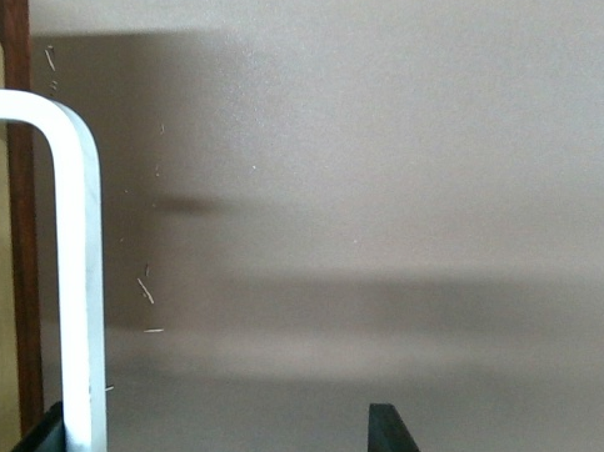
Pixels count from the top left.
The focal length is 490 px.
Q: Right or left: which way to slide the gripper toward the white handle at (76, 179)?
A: left
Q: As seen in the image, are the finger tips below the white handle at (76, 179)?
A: yes
